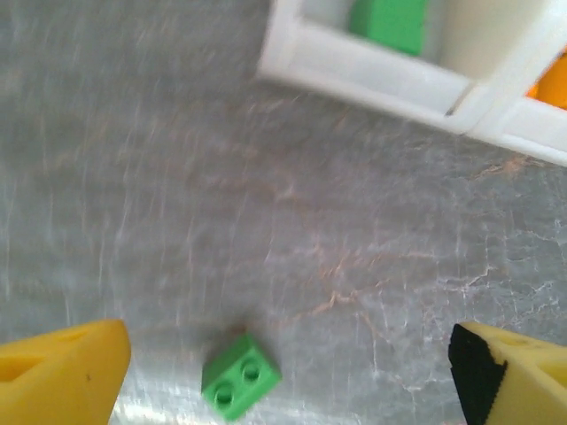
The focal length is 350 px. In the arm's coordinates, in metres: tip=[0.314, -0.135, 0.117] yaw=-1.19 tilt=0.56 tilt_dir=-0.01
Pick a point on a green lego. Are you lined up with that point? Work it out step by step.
Green lego: pixel (241, 375)
Going straight down, the gripper lands at: (242, 288)
Gap right in the picture ~ -0.005 m
Gap up in the picture ~ -0.036 m
Picture right, in the arm's axes = (cos(yaw), sin(yaw)) = (cos(-1.19), sin(-1.19)) = (0.372, -0.928)
Picture up, in the arm's axes = (-sin(yaw), cos(yaw)) = (0.928, 0.372)
Move = gap right * picture right + gap up * picture up = -0.005 * (0.372, -0.928) + (-0.036) * (0.928, 0.372) = (-0.035, -0.009) m
Goal = tip + move = (0.314, -0.135) + (-0.035, -0.009) = (0.279, -0.144) m
Length of the move = sqrt((-0.035)**2 + (-0.009)**2) = 0.036 m
Lined up (within 0.02 m)? 0.036 >= 0.02, so no
